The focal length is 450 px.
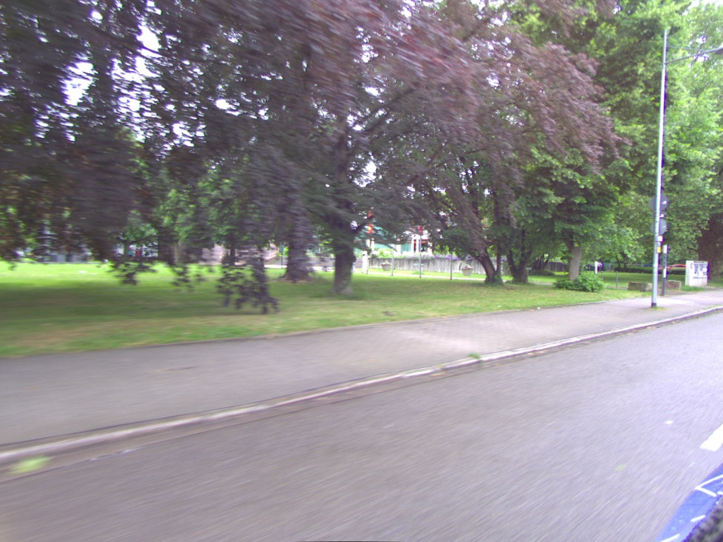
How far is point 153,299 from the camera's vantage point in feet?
39.8

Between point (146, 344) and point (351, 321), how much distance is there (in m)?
4.21

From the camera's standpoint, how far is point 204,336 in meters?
7.54

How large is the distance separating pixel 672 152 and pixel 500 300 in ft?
35.2

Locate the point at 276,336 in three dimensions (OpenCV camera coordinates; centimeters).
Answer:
(-153, 113, 802)

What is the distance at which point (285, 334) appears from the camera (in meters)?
8.34

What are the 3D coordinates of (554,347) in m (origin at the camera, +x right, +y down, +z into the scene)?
(3.84, 1.45, 9.05)

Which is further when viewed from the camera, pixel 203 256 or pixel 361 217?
pixel 361 217

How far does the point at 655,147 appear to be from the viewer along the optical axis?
19500mm

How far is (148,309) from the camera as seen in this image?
1015 centimetres

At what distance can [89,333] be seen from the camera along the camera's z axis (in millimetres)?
7041

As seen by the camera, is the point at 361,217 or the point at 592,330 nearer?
the point at 592,330

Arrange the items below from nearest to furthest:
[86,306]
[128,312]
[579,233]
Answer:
[128,312], [86,306], [579,233]

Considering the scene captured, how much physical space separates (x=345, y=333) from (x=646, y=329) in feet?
27.2

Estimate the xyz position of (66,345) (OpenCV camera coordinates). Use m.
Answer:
(-4.19, 1.02, 6.27)

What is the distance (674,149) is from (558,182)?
4766mm

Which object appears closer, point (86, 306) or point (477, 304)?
point (86, 306)

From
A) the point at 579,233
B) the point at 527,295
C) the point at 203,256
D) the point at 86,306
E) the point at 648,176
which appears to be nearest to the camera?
the point at 203,256

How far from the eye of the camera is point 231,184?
29.3ft

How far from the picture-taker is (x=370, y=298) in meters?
14.3

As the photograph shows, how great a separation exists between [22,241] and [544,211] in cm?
2034

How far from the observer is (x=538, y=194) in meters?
20.4

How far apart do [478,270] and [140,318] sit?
40.5 meters
